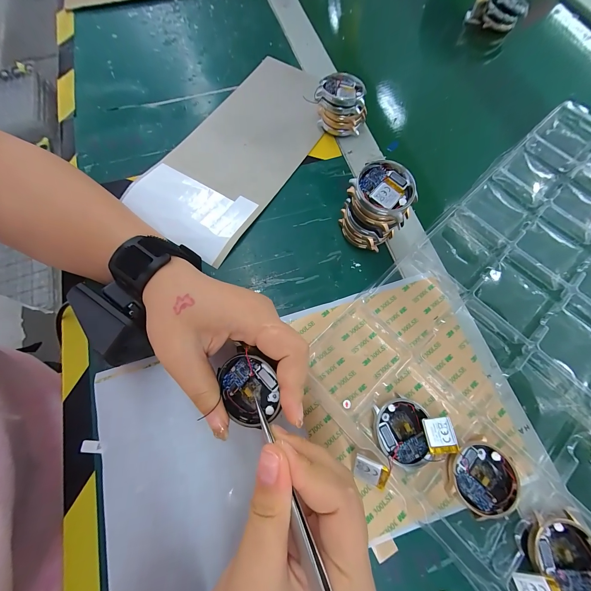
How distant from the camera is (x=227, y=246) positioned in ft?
0.820

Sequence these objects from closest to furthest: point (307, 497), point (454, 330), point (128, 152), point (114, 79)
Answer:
point (307, 497) → point (454, 330) → point (128, 152) → point (114, 79)

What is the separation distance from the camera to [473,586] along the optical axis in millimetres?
166

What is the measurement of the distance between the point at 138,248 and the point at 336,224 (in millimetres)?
173

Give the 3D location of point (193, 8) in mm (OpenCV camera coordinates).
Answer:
(-153, -428, 388)

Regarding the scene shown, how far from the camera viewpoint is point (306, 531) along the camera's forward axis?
12.2 cm

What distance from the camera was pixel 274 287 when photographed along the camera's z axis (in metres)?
0.237

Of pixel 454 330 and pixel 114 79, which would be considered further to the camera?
pixel 114 79

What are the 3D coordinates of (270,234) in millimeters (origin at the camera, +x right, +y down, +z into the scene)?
(-24, -60, 255)

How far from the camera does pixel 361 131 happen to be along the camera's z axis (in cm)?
29.7

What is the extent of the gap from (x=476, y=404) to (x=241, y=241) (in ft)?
0.795

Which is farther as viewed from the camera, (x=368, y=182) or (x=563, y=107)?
(x=563, y=107)

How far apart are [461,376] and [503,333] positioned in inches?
2.16

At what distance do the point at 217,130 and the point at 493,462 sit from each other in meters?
0.405

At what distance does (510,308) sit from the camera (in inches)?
9.24

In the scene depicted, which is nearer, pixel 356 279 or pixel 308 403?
pixel 308 403

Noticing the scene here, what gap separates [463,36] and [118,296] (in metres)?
0.595

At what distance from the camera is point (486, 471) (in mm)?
186

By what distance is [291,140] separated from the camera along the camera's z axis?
0.304 metres

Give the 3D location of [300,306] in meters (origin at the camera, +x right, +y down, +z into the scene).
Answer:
(0.005, 0.010, 0.231)

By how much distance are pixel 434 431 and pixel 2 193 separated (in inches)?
13.91

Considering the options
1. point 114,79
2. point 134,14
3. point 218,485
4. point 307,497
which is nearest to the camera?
point 307,497

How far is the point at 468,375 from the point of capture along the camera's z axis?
210 millimetres
